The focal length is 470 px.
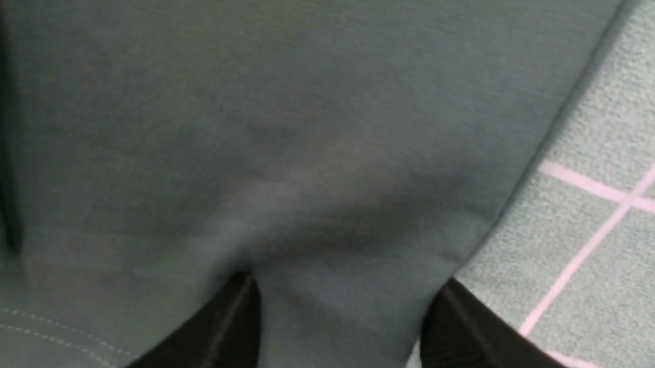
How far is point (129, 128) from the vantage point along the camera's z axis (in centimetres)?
9.9

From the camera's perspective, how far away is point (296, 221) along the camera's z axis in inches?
4.08

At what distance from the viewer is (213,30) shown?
0.090m

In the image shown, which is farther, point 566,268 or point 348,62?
point 566,268

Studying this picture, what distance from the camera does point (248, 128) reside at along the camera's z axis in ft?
0.322

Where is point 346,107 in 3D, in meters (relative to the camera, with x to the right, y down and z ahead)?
(0.004, -0.015, 0.095)

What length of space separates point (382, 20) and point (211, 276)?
70 millimetres

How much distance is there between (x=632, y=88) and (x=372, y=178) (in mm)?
55

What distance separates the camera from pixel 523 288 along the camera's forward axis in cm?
11.6

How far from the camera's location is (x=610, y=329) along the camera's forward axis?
0.120m

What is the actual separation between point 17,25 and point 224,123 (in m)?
0.042

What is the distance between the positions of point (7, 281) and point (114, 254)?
2.8 cm

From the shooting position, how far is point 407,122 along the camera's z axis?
0.094 meters

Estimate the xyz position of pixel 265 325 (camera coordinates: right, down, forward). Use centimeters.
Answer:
(-1.6, 3.6, 11.8)

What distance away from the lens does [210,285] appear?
0.374 ft

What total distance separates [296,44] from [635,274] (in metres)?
0.096

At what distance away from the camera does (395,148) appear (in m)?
0.095

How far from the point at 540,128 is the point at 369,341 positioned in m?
0.063

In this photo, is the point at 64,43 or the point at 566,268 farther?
the point at 566,268

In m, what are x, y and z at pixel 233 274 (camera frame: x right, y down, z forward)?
(-0.023, 0.022, 0.112)
